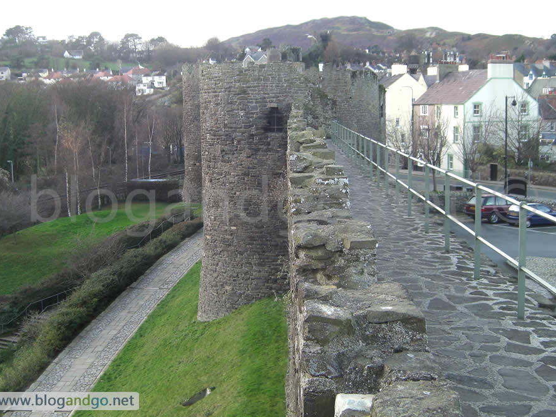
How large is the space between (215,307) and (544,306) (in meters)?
11.8

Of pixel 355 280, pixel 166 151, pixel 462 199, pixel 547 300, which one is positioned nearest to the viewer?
pixel 355 280

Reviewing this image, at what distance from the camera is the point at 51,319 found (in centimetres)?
2051

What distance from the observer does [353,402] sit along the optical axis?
264 cm

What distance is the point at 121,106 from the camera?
165 feet

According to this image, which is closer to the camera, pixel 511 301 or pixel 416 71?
pixel 511 301

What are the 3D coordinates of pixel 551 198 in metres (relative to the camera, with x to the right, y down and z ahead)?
(13.78, -0.49, 31.78)

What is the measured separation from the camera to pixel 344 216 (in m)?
5.31

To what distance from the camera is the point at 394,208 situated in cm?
1040

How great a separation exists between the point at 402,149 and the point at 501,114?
348 inches

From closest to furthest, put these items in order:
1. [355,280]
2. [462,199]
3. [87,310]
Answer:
[355,280] → [462,199] → [87,310]

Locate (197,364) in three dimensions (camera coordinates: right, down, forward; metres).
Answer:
(-1.78, 3.44, 14.09)

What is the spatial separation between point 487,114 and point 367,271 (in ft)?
129

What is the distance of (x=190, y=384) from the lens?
13.0 metres

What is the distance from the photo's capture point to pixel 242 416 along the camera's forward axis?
32.2 feet

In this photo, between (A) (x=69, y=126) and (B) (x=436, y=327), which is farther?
(A) (x=69, y=126)

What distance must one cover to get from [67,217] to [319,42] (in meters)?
39.7

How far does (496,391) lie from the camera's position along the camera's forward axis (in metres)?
3.74

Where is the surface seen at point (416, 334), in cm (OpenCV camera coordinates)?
(67, 61, 305)

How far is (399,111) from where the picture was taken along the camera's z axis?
167 feet

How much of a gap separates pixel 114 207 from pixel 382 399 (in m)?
41.9

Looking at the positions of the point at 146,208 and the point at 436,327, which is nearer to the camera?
the point at 436,327

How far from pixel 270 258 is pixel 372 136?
980cm
